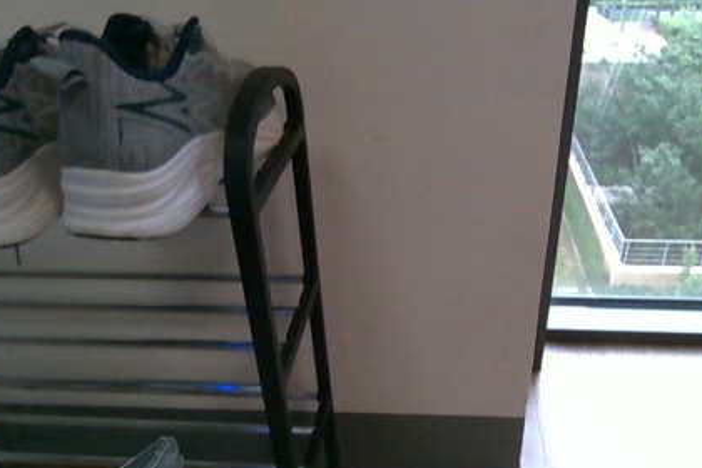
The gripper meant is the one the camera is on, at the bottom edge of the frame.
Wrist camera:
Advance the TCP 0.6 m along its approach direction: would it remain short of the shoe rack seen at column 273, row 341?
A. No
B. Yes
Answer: A
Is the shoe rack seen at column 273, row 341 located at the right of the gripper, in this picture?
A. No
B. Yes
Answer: A
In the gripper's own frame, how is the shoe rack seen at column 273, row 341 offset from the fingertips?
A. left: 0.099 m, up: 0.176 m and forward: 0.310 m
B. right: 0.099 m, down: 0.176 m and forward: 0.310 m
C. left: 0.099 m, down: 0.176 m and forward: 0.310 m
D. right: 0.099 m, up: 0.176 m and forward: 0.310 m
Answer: C
